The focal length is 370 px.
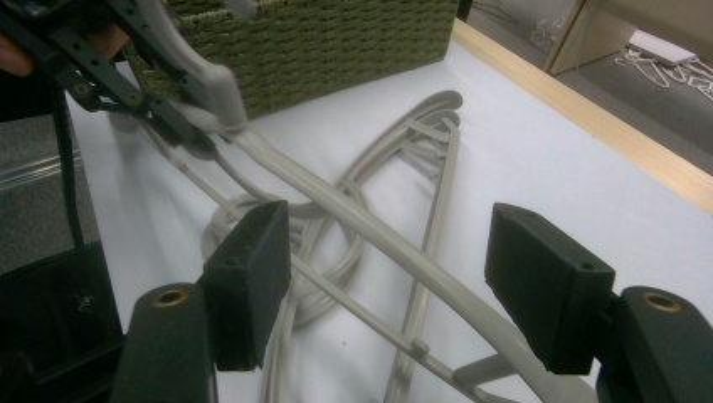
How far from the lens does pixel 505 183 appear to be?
0.361 meters

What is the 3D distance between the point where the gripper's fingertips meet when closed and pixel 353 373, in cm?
17.1

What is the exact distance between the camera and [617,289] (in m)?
0.293

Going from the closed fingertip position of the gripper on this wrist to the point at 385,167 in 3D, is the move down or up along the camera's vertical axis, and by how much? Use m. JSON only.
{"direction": "up", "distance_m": 0.044}

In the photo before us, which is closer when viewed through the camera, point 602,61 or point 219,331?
point 219,331

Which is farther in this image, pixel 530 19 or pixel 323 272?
pixel 530 19

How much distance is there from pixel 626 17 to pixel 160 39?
176.6 cm

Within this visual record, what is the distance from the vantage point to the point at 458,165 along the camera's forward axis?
0.375 meters

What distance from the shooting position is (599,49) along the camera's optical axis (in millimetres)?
1811

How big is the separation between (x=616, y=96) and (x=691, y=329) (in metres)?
2.029

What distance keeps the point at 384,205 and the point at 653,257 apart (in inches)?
9.34

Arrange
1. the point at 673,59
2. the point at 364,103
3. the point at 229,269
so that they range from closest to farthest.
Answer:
the point at 229,269 < the point at 364,103 < the point at 673,59

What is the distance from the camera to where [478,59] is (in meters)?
0.512

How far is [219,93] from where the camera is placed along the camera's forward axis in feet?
0.607

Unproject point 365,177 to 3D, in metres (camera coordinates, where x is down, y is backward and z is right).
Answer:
(-0.025, -0.353, 0.010)

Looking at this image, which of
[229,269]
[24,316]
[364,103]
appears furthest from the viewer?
[364,103]

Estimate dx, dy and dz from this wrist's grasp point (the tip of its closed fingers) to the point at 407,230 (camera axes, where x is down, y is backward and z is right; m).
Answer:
(0.017, -0.207, 0.037)

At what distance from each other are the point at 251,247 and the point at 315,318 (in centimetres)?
20.7

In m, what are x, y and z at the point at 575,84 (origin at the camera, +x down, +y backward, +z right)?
(-0.554, -1.702, 1.037)

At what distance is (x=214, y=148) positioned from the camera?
0.201 m

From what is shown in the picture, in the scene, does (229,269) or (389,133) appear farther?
(389,133)

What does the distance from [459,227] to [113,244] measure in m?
0.293

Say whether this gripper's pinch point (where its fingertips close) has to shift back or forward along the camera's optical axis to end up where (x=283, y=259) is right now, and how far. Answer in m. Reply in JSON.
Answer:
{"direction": "back", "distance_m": 0.018}

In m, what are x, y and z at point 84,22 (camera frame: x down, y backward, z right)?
(-0.095, -0.191, -0.142)

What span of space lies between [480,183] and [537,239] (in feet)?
0.957

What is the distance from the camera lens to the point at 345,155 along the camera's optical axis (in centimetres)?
37.4

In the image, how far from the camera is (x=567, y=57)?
172.2cm
